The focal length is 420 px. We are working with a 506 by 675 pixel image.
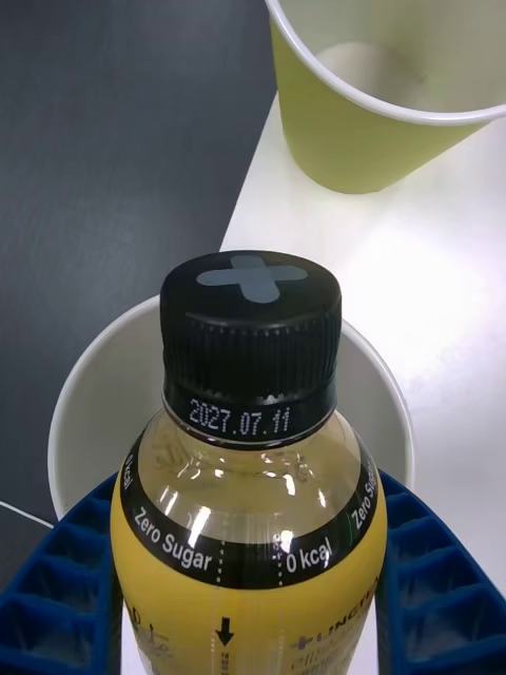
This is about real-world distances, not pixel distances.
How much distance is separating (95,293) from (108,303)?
0.060 ft

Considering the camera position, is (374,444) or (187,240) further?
(187,240)

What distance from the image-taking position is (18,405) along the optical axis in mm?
486

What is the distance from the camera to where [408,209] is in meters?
0.445

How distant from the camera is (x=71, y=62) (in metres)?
0.462

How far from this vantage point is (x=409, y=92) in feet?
1.432

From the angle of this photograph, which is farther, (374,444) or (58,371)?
(58,371)

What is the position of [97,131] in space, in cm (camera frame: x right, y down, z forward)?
(-17.3, -23.5, 46.4)

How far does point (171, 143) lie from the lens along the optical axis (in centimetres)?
45.8

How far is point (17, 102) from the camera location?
0.467 metres

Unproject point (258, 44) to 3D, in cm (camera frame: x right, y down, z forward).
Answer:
(0.8, -31.9, 44.5)

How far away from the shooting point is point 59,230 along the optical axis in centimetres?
47.3

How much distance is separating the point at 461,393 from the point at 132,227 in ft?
1.347

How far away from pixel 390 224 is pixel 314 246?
85 millimetres

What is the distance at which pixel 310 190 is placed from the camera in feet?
1.466

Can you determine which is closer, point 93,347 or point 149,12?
point 93,347

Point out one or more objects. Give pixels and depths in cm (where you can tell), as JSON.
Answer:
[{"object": "bottle", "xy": [251, 495]}, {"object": "green bin", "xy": [357, 136], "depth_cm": 27.1}, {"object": "gray bin", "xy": [73, 407], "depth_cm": 24.0}]

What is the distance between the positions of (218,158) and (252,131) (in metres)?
0.047
